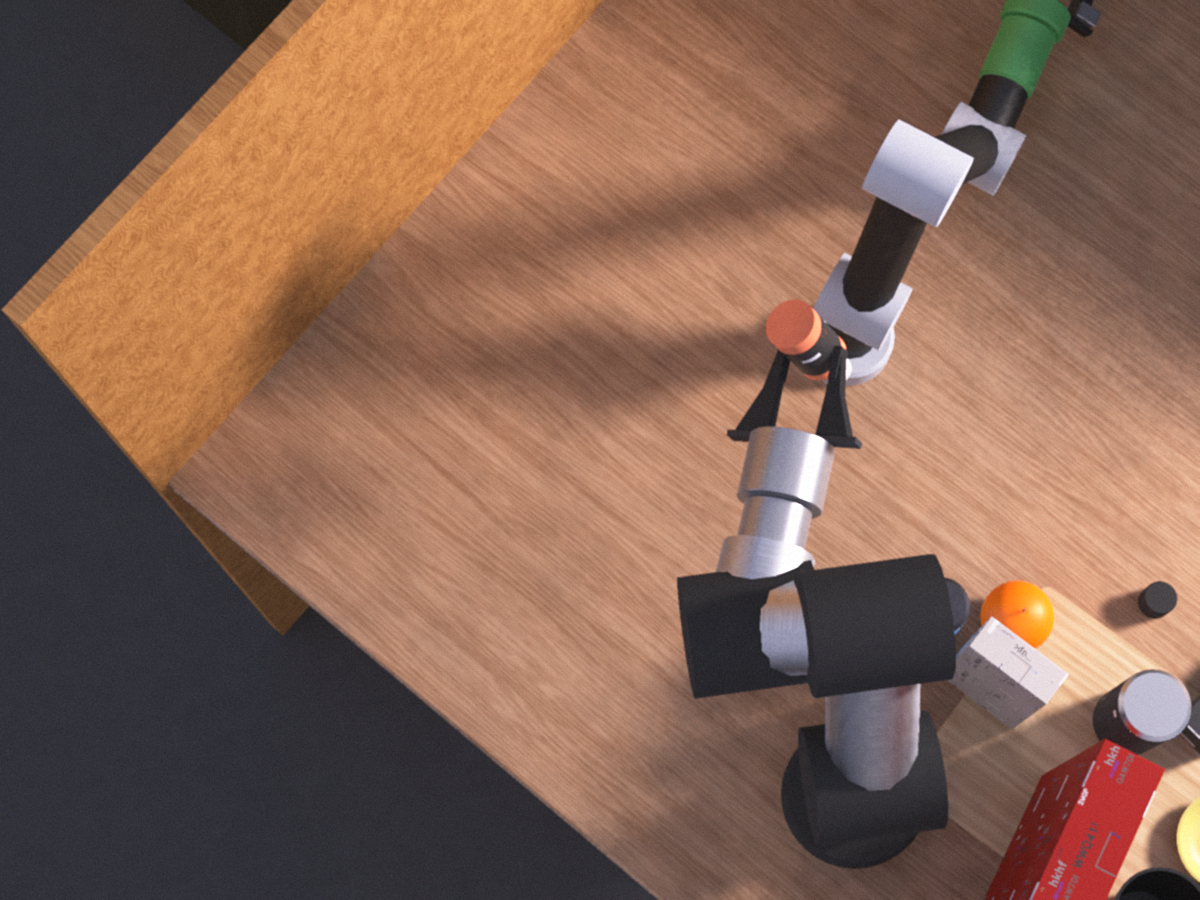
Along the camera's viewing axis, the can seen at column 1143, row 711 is 2.04 m out.
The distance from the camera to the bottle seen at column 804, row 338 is 1.93 m.
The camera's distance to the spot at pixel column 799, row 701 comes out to 2.17 m.
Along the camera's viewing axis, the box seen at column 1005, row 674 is 1.99 m out.
